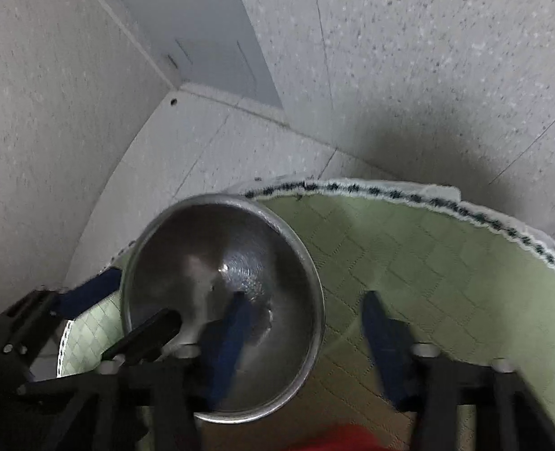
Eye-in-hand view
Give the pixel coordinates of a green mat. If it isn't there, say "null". (467, 290)
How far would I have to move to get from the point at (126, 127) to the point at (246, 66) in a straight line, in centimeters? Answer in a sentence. I get 83.6 centimetres.
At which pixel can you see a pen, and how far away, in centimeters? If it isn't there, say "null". null
